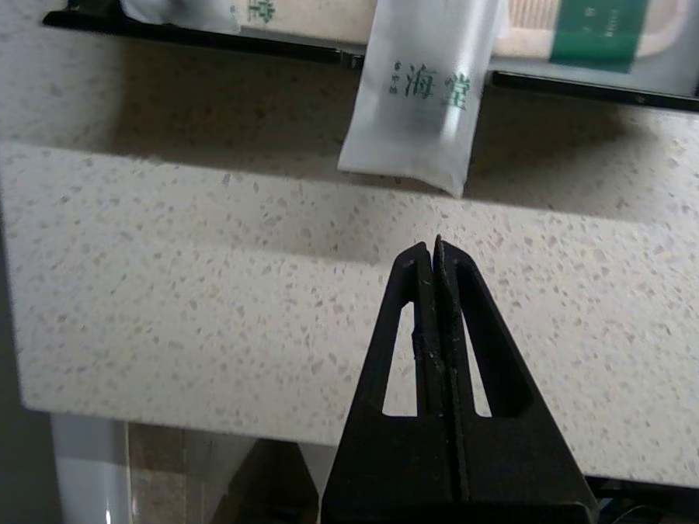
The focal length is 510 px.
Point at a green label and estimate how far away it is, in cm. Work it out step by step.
Location: (598, 24)
Edge pixels: (556, 25), (640, 37)
Apparent size = √((640 − 556)² + (37 − 25)²) = 85 px
Real size ≈ 2.8 cm
Depth = focal length × real size ÷ apparent size = 510 × 2.8 ÷ 85 = 16.8 cm
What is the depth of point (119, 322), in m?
0.231
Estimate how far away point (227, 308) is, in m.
0.228
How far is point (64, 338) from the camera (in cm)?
23.5
